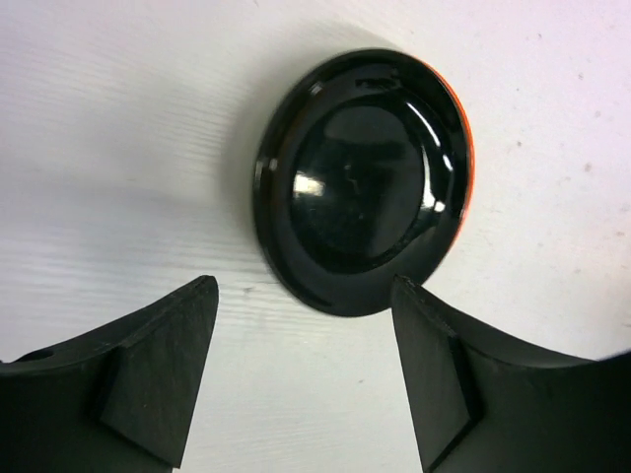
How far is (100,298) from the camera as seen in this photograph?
0.641ft

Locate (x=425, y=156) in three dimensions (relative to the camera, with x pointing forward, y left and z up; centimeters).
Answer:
(24.0, -6.7, 5.3)

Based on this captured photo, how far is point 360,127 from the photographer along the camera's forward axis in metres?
0.215

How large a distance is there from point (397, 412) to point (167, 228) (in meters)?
0.239

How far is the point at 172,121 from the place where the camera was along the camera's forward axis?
0.187m

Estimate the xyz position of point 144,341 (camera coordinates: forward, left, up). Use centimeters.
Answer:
(8.7, 3.9, -2.3)

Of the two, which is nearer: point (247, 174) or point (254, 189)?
point (254, 189)

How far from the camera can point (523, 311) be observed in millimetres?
356

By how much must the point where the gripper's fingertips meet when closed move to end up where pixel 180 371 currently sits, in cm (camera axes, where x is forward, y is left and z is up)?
(-4.0, 3.3, -2.1)

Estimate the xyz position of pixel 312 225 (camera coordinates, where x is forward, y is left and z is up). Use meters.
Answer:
(0.218, 0.003, 0.009)

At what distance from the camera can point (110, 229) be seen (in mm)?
189

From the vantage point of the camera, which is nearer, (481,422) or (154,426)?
(481,422)

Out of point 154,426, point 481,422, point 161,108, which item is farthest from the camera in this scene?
point 161,108

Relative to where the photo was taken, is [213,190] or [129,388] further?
[213,190]

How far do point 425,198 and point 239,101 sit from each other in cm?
12.9

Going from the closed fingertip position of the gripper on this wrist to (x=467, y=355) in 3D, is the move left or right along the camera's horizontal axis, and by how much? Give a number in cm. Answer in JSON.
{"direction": "right", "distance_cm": 3.5}

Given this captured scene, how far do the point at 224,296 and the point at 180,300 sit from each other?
11.2 cm

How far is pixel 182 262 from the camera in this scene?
8.21 inches

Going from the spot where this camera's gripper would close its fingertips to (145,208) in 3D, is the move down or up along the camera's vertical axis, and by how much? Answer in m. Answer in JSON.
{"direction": "up", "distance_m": 0.033}

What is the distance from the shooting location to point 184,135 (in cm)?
19.1

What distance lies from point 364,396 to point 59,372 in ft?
0.883

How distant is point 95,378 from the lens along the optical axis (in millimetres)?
68

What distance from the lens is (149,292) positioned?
205mm

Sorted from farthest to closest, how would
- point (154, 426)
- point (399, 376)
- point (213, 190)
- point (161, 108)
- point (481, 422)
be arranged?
point (399, 376), point (213, 190), point (161, 108), point (154, 426), point (481, 422)

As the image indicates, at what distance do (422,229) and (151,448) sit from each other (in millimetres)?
201

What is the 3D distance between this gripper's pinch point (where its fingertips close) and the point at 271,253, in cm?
5.8

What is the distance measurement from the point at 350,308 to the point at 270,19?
165mm
